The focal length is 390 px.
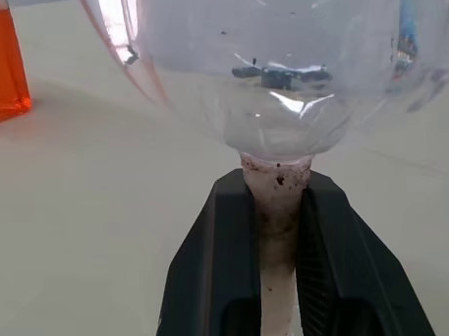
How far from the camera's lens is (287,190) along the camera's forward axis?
3.00 inches

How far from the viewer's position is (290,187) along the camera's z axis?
0.076 m

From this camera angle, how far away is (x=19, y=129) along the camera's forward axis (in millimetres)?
248

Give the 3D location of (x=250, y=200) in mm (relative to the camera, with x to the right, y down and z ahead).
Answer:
(5, 6, 76)

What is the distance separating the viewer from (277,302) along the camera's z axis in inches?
3.50

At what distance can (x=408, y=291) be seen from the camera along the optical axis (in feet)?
0.208

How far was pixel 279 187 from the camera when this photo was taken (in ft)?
0.249

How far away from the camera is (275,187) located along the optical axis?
0.076m

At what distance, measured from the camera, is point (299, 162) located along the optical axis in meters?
0.075

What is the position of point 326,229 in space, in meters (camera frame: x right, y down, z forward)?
(0.018, 0.011, 0.070)

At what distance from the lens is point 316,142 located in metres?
0.067
